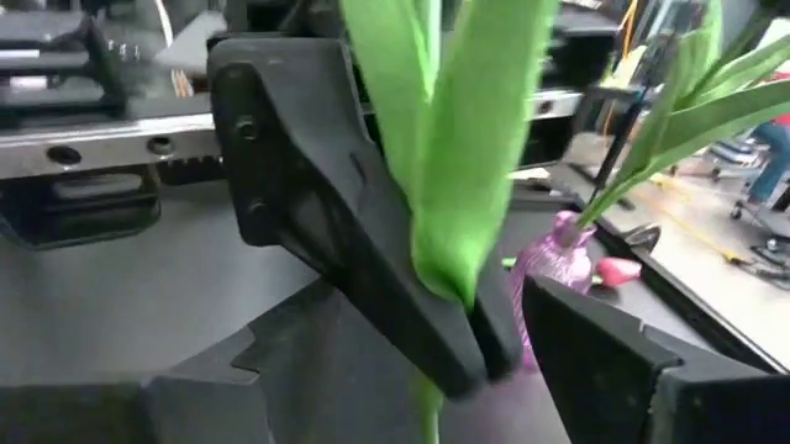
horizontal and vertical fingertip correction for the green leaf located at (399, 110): 0 inches to the left and 2 inches up
